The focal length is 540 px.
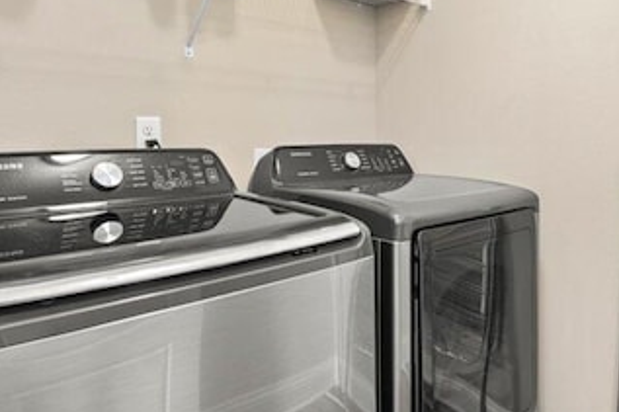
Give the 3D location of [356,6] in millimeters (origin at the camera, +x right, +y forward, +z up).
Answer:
(204, 2169, 846)

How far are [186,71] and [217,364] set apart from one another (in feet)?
3.53

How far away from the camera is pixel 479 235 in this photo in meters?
1.46

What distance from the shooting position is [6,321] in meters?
0.78

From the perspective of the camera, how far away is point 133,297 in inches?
34.0

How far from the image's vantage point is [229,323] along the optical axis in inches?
37.9

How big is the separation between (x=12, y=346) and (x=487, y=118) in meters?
1.61

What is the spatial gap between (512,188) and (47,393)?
4.31 ft

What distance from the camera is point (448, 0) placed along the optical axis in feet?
6.46

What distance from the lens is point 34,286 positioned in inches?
31.0

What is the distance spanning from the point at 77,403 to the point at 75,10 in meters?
1.13

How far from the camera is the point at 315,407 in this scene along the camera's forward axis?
110 centimetres

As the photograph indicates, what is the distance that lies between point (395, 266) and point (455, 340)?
1.11 ft

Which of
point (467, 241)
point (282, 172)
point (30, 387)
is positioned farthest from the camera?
point (282, 172)

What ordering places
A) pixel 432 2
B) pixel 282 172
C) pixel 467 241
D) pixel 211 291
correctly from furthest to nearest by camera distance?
1. pixel 432 2
2. pixel 282 172
3. pixel 467 241
4. pixel 211 291

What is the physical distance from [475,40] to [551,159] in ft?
1.76

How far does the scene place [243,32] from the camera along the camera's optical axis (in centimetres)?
185

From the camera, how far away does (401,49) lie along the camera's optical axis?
2.17 metres

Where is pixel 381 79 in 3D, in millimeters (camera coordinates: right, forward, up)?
(323, 2267, 559)

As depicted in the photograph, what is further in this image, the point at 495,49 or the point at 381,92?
the point at 381,92

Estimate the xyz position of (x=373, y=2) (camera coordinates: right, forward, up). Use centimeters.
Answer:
(28, 217, 87)

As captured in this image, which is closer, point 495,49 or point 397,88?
point 495,49

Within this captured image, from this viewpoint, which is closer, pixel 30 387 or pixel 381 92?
pixel 30 387
